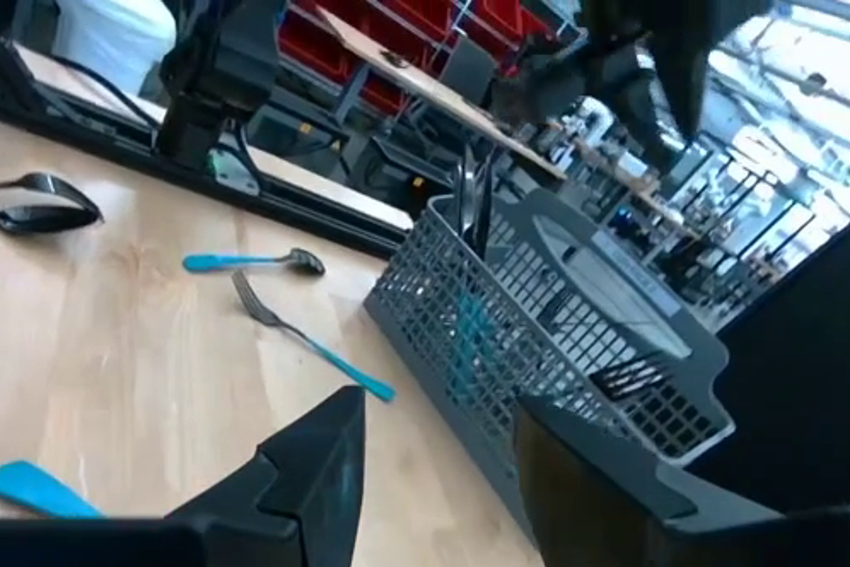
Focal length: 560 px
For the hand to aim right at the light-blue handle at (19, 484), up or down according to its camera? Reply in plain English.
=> Judging by the wrist camera, the tool tip reaches alignment with the light-blue handle at (19, 484) by moving down.
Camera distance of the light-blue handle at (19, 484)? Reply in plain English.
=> The camera is separated from the light-blue handle at (19, 484) by 25.8 centimeters.
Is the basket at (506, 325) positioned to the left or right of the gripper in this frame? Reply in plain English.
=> Aligning the TCP with the basket at (506, 325) requires a shift to the right.
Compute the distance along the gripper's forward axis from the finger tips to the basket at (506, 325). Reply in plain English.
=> The gripper's remaining advance to be level with the basket at (506, 325) is 34.1 centimeters.
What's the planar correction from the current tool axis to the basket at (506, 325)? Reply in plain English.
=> To line the gripper up with the basket at (506, 325) in its own frame, it should move 9.1 centimeters to the right and 12.3 centimeters down.
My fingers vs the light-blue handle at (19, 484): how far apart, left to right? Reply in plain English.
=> The arm's lateral step to align the jaws with the light-blue handle at (19, 484) is 18.3 centimeters to the left.
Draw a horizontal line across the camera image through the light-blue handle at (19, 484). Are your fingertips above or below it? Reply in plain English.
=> In the camera image, the fingertips are above the light-blue handle at (19, 484).
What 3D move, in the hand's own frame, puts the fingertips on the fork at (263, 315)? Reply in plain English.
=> The TCP reaches the fork at (263, 315) after a tool-frame translation of 11.5 centimeters to the left, 11.6 centimeters down and 34.5 centimeters forward.
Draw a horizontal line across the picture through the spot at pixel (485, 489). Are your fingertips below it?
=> No.
